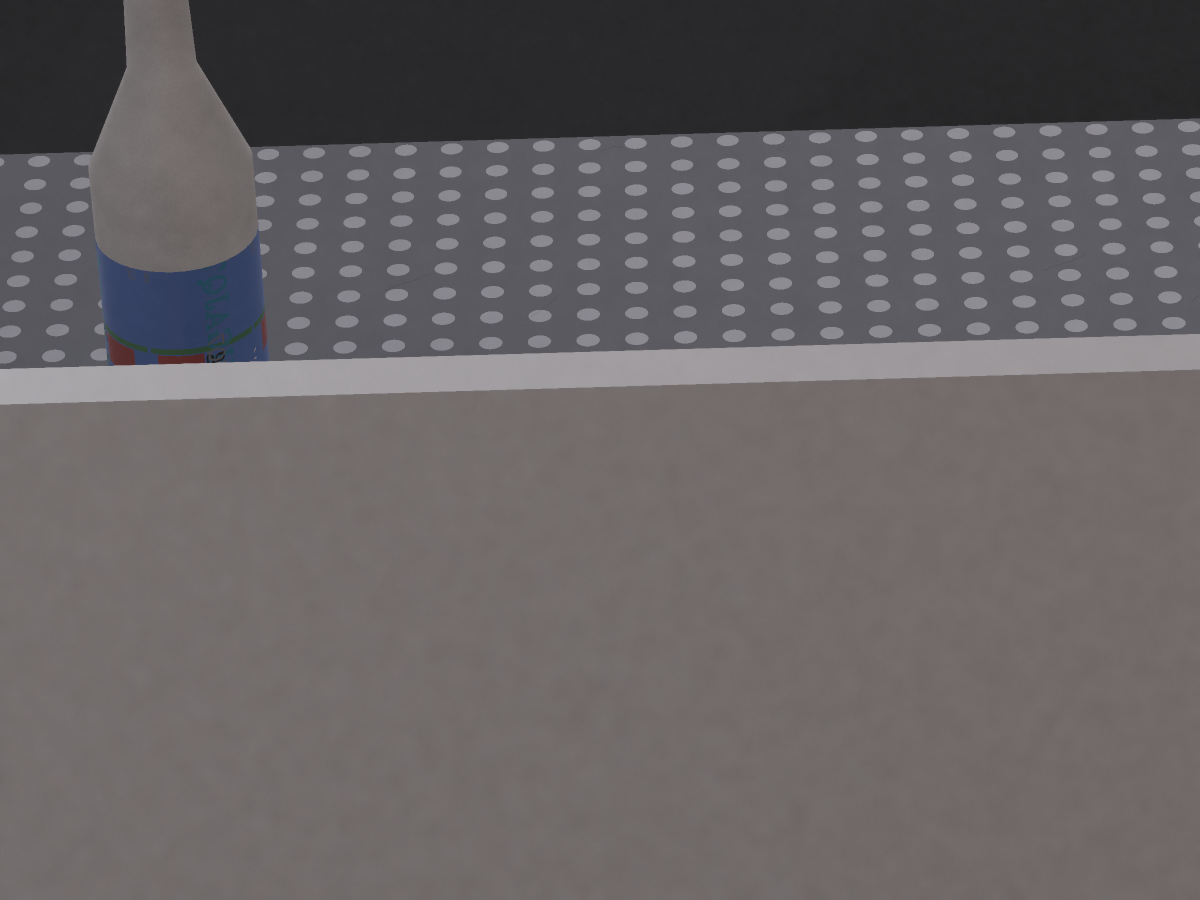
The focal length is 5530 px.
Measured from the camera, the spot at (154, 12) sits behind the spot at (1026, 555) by 2.6 feet.
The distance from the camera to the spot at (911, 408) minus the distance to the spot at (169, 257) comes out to -2.9 feet.
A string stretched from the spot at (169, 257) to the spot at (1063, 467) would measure 3.1 feet.
